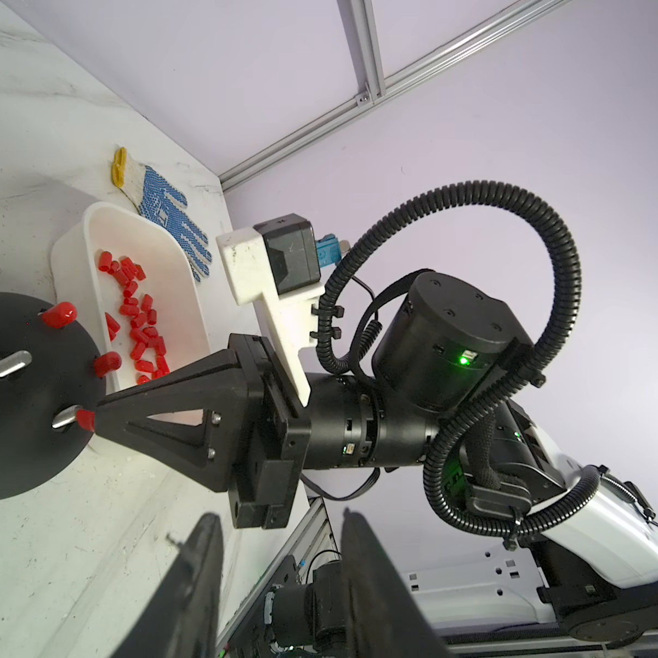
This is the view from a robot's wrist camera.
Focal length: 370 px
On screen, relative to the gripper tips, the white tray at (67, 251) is higher.
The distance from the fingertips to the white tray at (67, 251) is 35.0 centimetres.
